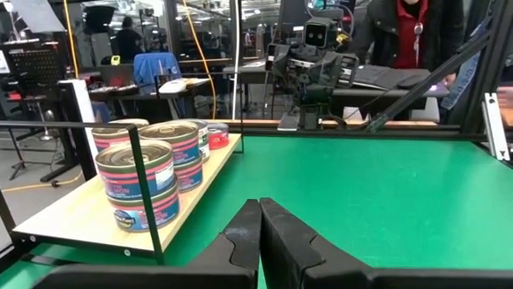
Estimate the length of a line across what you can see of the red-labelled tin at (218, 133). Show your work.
Real size ≈ 5.2 cm
Edge pixels: (218, 123), (218, 148)
Apparent size = 148 - 123 = 25 px
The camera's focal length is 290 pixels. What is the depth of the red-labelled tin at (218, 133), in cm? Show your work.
Distance from the camera = focal length * real size / apparent size = 290 * 5.2 / 25 = 60.3 cm
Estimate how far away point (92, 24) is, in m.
3.758
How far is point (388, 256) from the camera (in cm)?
32.6
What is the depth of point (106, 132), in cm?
39.8
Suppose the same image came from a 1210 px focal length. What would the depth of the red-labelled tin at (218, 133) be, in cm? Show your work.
Distance from the camera = focal length * real size / apparent size = 1210 * 5.2 / 25 = 251.7 cm
